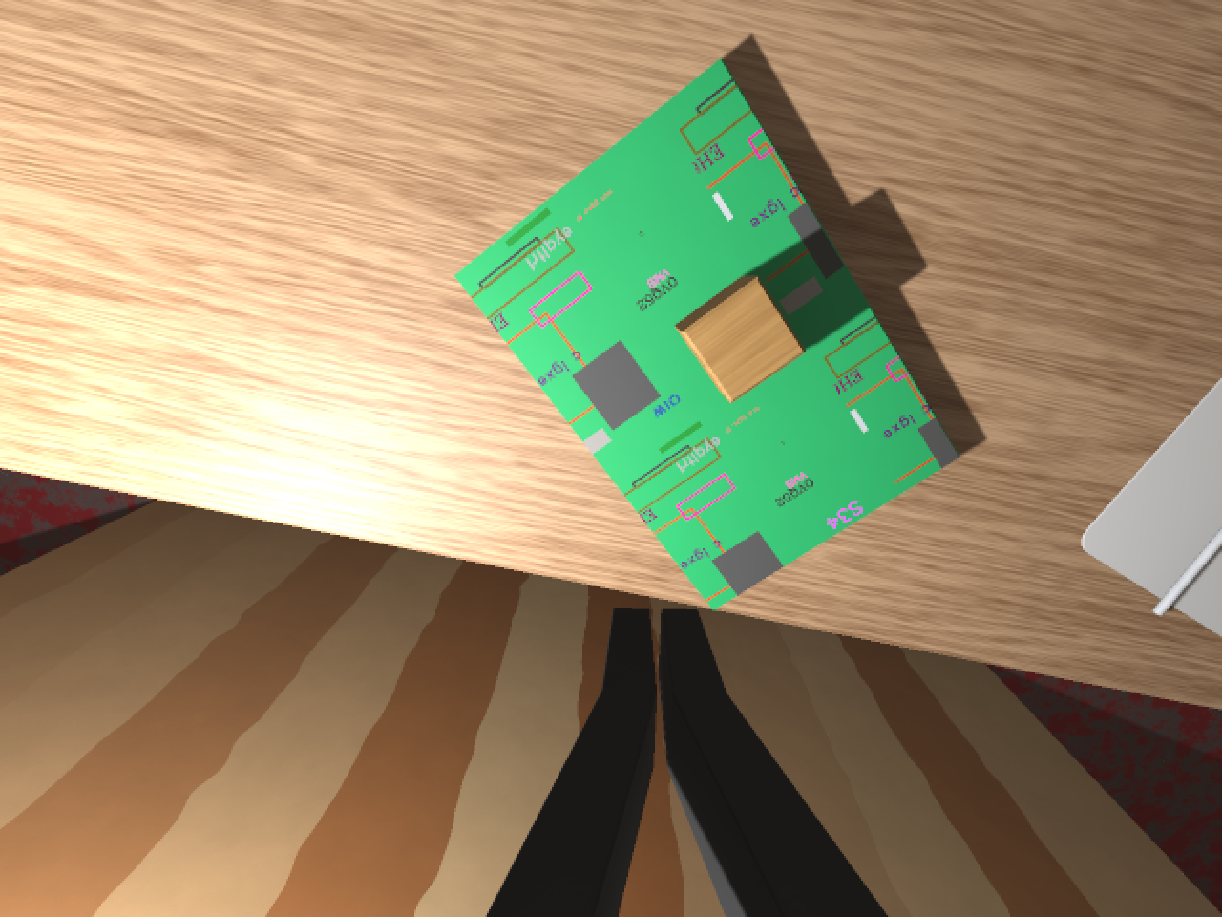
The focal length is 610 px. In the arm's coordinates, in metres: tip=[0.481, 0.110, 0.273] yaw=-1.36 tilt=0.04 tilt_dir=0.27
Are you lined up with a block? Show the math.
Block: at (739, 337)
Where the gripper would land: (634, 434)
Gap right in the picture ≈ 0.045 m
Gap up in the picture ≈ 0.057 m
Picture right, in the arm's axes = (cos(yaw), sin(yaw)) = (cos(-1.36), sin(-1.36)) = (0.209, -0.978)
Picture up, in the arm's axes = (-sin(yaw), cos(yaw)) = (0.978, 0.209)
Move = gap right × picture right + gap up × picture up = 0.045 × (0.209, -0.978) + 0.057 × (0.978, 0.209) = (0.065, -0.032) m
Goal = tip + move = (0.481, 0.110) + (0.065, -0.032) = (0.546, 0.078) m
Distance to move = √(0.065² + (-0.032)²) = 0.072 m
Lined up (within 0.02 m)? 0.072 ≥ 0.02, so no
